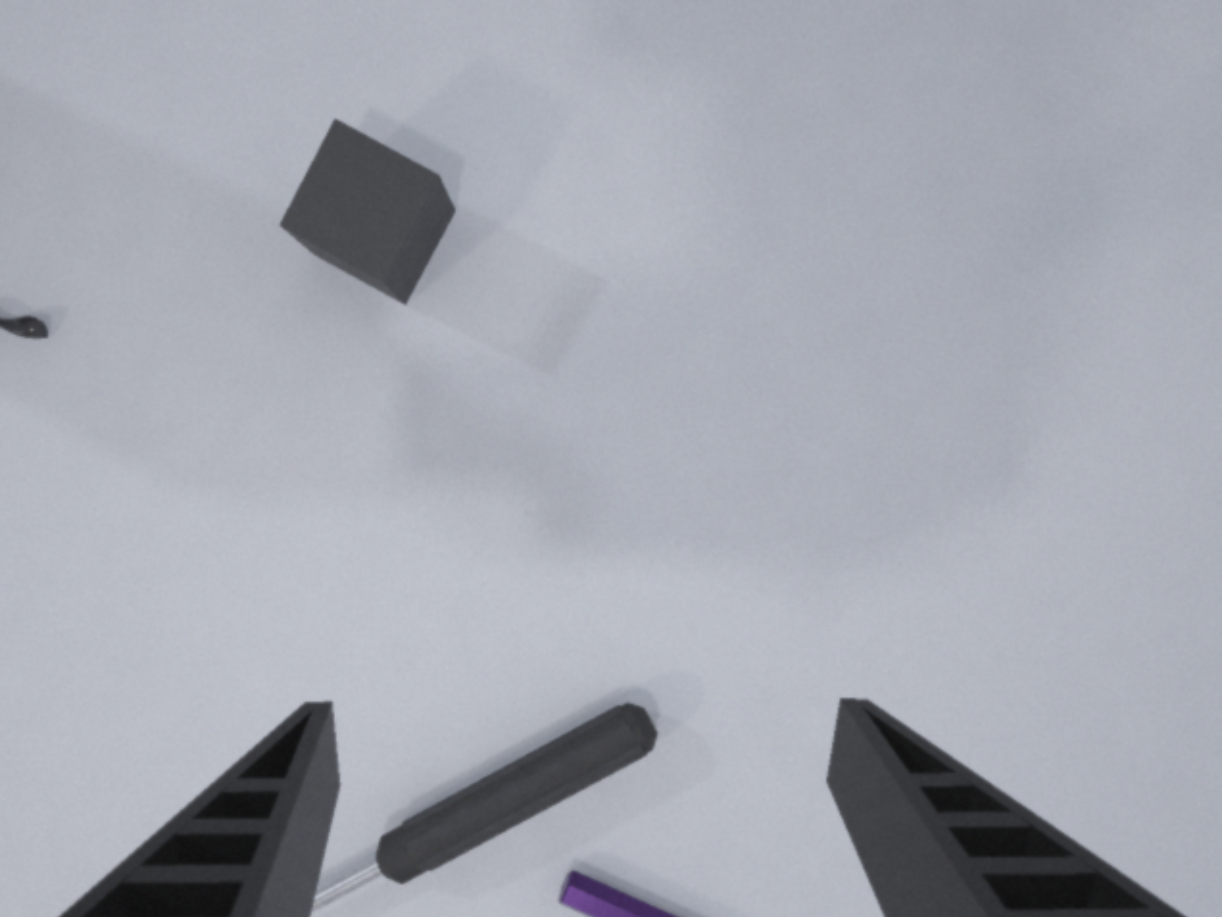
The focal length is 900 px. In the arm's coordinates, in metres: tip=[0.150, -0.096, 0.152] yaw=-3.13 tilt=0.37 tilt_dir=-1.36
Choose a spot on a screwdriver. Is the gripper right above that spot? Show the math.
Screwdriver: at (504, 798)
Spot straight below the gripper: (584, 621)
Offset right in the image ~ -0.019 m
Offset up in the image ~ -0.042 m
Image right, in the arm's axes = (cos(yaw), sin(yaw)) = (cos(-3.13), sin(-3.13)) = (-1.000, -0.012)
Image up, in the arm's axes = (-sin(yaw), cos(yaw)) = (0.012, -1.000)
Move = offset right * image right + offset up * image up = -0.019 * (-1.000, -0.012) + (-0.042) * (0.012, -1.000) = (0.018, 0.042) m
New position = tip + move = (0.150, -0.096) + (0.018, 0.042) = (0.168, -0.054) m
Distance to move = sqrt(0.018**2 + 0.042**2) = 0.046 m
Lined up (within 0.02 m)? 0.046 >= 0.02, so no
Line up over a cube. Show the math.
Cube: at (369, 212)
Spot straight below the gripper: (584, 621)
Offset right in the image ~ -0.049 m
Offset up in the image ~ 0.096 m
Image right, in the arm's axes = (cos(yaw), sin(yaw)) = (cos(-3.13), sin(-3.13)) = (-1.000, -0.012)
Image up, in the arm's axes = (-sin(yaw), cos(yaw)) = (0.012, -1.000)
Move = offset right * image right + offset up * image up = -0.049 * (-1.000, -0.012) + 0.096 * (0.012, -1.000) = (0.050, -0.095) m
New position = tip + move = (0.150, -0.096) + (0.050, -0.095) = (0.200, -0.191) m
Distance to move = sqrt(0.050**2 + (-0.095)**2) = 0.107 m
Lined up already (within 0.02 m)? 0.107 >= 0.02, so no
